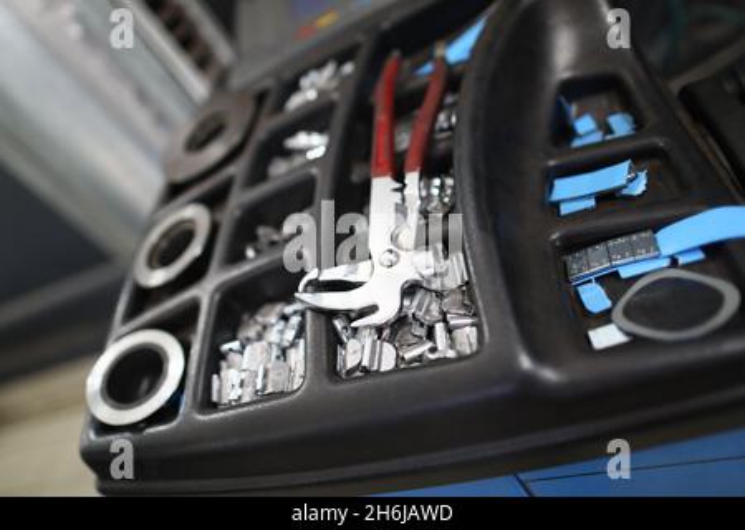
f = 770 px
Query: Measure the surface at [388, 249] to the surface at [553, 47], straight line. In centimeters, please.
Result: ~23.4 centimeters
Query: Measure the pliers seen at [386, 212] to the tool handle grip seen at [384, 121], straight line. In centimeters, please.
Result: ~9.9 centimeters
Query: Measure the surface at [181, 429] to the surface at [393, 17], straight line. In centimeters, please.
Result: ~43.6 centimeters
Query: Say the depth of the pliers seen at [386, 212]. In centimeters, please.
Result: ~56.8 centimeters
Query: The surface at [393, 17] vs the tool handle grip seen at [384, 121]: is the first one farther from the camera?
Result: yep
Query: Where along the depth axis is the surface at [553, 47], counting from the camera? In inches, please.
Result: ~25.0 inches
